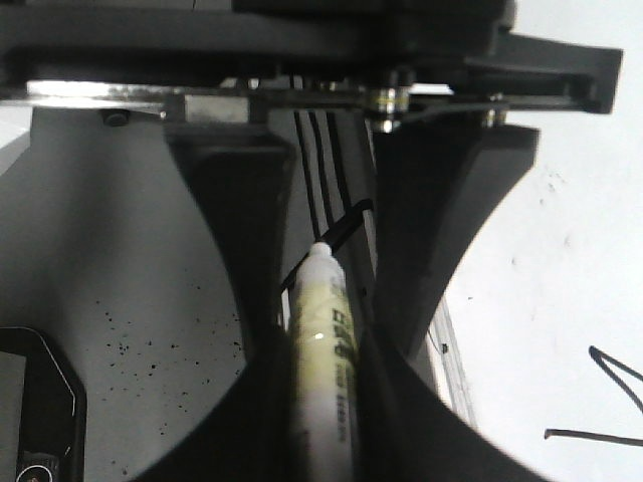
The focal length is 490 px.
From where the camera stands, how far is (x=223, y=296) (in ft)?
3.829

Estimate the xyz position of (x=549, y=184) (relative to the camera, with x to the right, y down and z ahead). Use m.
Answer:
(0.149, -0.031, 0.332)

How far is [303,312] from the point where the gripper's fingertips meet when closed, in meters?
0.014

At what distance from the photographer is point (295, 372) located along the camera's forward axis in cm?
10.8

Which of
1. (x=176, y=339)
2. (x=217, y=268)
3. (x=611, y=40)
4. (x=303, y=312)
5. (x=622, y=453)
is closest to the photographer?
(x=303, y=312)

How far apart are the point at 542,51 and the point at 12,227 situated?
117.8cm

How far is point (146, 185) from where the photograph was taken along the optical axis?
3.971ft

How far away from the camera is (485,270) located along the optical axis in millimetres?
326

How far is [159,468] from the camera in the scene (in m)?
0.065

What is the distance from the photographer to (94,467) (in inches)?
36.47

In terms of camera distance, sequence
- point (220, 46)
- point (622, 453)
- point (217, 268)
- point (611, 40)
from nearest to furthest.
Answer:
1. point (220, 46)
2. point (622, 453)
3. point (611, 40)
4. point (217, 268)

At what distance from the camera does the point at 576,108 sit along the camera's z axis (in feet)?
0.410

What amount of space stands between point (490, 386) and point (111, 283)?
38.11 inches

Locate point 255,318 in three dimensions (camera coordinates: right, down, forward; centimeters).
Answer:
(-1.7, 2.1, 11.7)

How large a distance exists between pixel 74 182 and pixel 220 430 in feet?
4.008

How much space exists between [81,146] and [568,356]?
1.189m

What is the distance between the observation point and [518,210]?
1.089 feet

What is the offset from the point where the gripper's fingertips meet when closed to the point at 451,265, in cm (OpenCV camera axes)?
(3.3, -2.3, 1.4)

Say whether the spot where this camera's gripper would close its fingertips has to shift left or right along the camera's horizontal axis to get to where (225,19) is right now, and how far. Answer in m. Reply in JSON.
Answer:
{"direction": "left", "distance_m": 0.019}

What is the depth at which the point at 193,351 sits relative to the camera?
1.089 m

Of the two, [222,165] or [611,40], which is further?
[611,40]

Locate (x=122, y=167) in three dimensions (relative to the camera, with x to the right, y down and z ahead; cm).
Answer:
(-49.7, -15.5, 120.6)

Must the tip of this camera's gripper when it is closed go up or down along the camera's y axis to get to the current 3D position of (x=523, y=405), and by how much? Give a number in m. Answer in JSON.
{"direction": "down", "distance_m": 0.071}

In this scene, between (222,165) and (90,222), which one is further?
(90,222)

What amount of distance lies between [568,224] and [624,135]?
7.2cm

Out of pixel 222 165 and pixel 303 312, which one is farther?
pixel 303 312

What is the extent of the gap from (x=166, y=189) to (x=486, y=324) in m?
1.050
